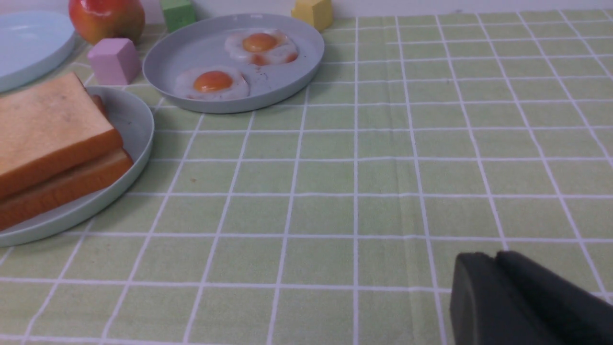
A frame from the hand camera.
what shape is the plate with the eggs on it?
it's round
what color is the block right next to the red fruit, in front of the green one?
pink or light purple
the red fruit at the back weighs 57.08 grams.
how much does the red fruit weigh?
the red fruit weighs 57.08 grams.
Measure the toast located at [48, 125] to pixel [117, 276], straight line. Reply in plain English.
That's roughly 13.9 centimetres.
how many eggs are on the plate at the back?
two eggs
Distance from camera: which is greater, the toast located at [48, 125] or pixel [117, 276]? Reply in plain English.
It's the toast located at [48, 125].
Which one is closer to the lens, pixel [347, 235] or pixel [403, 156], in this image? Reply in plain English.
Pixel [347, 235], it seems.
